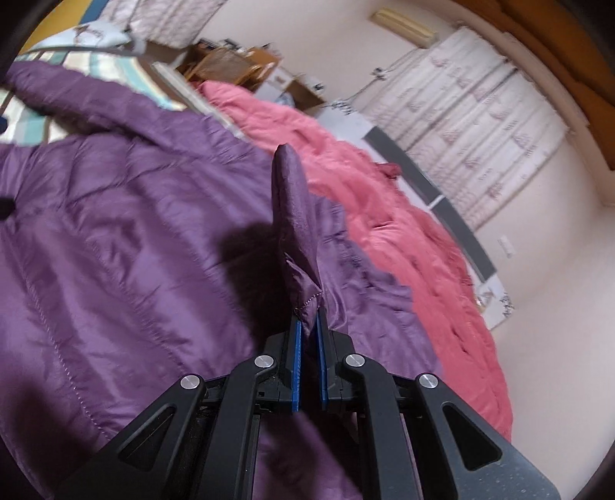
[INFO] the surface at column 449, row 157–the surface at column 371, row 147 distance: 76.2 centimetres
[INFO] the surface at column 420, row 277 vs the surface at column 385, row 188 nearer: the surface at column 420, row 277
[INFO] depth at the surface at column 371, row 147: 202.8 centimetres
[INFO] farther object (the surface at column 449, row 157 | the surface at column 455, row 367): the surface at column 449, row 157
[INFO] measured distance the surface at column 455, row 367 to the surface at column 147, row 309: 65.7 centimetres
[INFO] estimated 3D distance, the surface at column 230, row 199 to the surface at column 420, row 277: 52.9 centimetres
